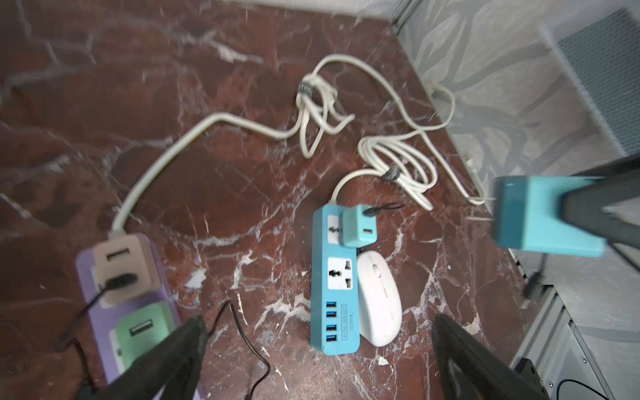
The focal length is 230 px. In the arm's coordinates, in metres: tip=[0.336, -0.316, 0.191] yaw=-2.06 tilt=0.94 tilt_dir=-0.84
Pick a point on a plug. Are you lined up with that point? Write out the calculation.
Plug: at (123, 256)
Spot straight below the gripper: (248, 310)
Error right in the image ≈ -0.101 m
Error up in the image ≈ 0.037 m
Image right, in the arm's axes = (cos(yaw), sin(yaw)) = (cos(-2.06), sin(-2.06)) = (-0.470, -0.883)
Image up, in the arm's axes = (-sin(yaw), cos(yaw)) = (0.883, -0.470)
Move = error right × image right + error up × image up = -0.101 × (-0.470, -0.883) + 0.037 × (0.883, -0.470) = (0.080, 0.072) m
New position = tip + move = (0.336, -0.316) + (0.080, 0.072) = (0.416, -0.244) m
Length of the move = √(0.080² + 0.072²) = 0.108 m
Lined up (within 0.02 m)? 0.108 ≥ 0.02, so no
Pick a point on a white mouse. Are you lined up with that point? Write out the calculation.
White mouse: at (381, 307)
Spot straight below the gripper: (248, 310)
Error right in the image ≈ 0.153 m
Error up in the image ≈ 0.001 m
Image right, in the arm's axes = (cos(yaw), sin(yaw)) = (cos(-2.06), sin(-2.06)) = (-0.470, -0.883)
Image up, in the arm's axes = (-sin(yaw), cos(yaw)) = (0.883, -0.470)
Move = error right × image right + error up × image up = 0.153 × (-0.470, -0.883) + 0.001 × (0.883, -0.470) = (-0.071, -0.136) m
New position = tip + move = (0.336, -0.316) + (-0.071, -0.136) = (0.265, -0.452) m
Length of the move = √((-0.071)² + (-0.136)²) = 0.153 m
Lined up (within 0.02 m)? 0.153 ≥ 0.02, so no
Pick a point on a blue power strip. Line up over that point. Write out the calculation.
Blue power strip: at (334, 274)
Spot straight below the gripper: (248, 310)
Error right in the image ≈ 0.093 m
Error up in the image ≈ 0.037 m
Image right, in the arm's axes = (cos(yaw), sin(yaw)) = (cos(-2.06), sin(-2.06)) = (-0.470, -0.883)
Image up, in the arm's axes = (-sin(yaw), cos(yaw)) = (0.883, -0.470)
Move = error right × image right + error up × image up = 0.093 × (-0.470, -0.883) + 0.037 × (0.883, -0.470) = (-0.011, -0.100) m
New position = tip + move = (0.336, -0.316) + (-0.011, -0.100) = (0.325, -0.416) m
Length of the move = √((-0.011)² + (-0.100)²) = 0.101 m
Already lined up (within 0.02 m)? 0.101 ≥ 0.02, so no
